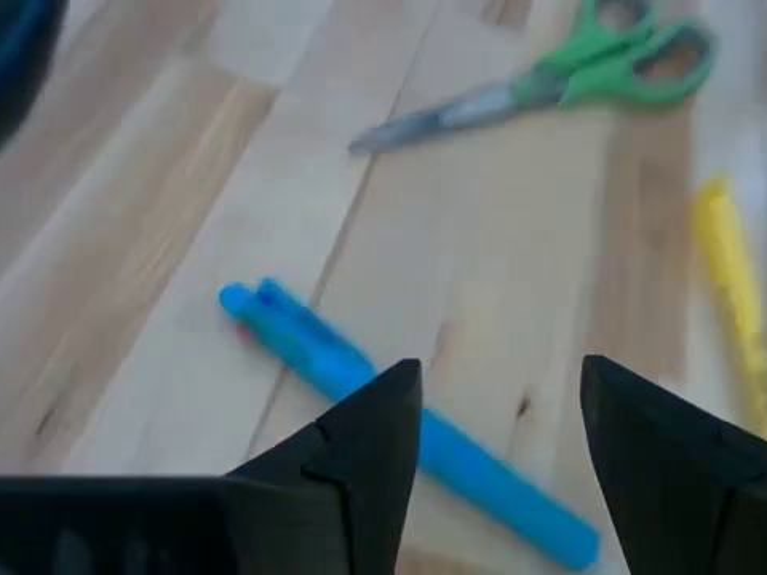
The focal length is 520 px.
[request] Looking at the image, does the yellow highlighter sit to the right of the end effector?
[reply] yes
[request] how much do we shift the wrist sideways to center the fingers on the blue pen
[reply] left: 6.2 centimetres
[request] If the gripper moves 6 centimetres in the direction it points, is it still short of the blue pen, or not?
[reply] no
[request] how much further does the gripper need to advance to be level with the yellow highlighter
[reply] approximately 11.1 centimetres
